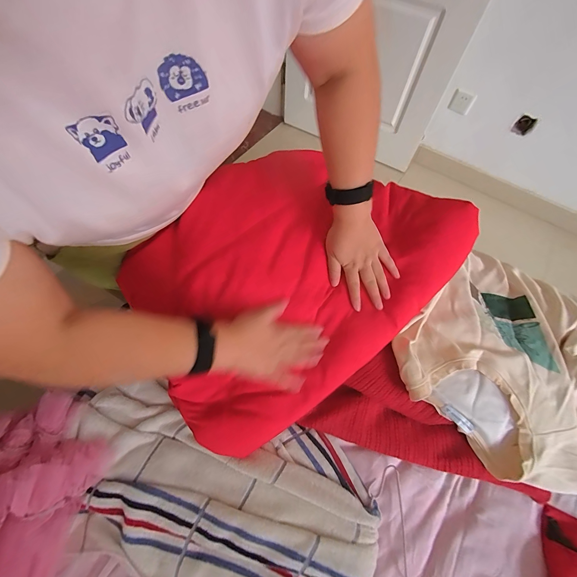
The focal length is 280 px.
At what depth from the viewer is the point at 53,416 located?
1.462 feet

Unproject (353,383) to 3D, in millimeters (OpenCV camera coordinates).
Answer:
(115, 167, 494)

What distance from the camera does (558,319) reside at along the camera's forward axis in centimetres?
59.0

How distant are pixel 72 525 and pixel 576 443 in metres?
0.789

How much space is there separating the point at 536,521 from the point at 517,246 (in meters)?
1.417

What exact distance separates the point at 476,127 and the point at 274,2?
1.732 meters

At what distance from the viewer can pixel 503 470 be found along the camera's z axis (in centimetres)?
44.4

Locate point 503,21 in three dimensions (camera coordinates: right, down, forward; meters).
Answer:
(1.009, -1.255, 1.315)

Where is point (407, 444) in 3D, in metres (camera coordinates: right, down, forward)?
(0.205, 0.269, 0.481)

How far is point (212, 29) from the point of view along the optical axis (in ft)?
0.608

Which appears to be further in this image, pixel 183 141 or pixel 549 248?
pixel 549 248

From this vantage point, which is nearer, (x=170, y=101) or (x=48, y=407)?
(x=170, y=101)

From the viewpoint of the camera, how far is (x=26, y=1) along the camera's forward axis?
0.395 ft

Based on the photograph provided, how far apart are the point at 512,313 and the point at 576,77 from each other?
119.8 centimetres

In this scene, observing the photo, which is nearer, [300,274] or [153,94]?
[153,94]

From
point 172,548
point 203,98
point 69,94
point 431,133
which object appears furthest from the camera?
point 431,133

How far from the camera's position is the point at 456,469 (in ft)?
1.527

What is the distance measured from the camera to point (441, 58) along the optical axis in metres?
1.119

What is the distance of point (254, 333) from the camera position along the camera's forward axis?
15.66 inches

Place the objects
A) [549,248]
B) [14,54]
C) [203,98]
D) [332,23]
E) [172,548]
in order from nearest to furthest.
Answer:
1. [14,54]
2. [203,98]
3. [332,23]
4. [172,548]
5. [549,248]

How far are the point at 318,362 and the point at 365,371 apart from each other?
0.102 m

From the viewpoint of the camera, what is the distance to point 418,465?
0.481 m

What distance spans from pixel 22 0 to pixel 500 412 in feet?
2.189
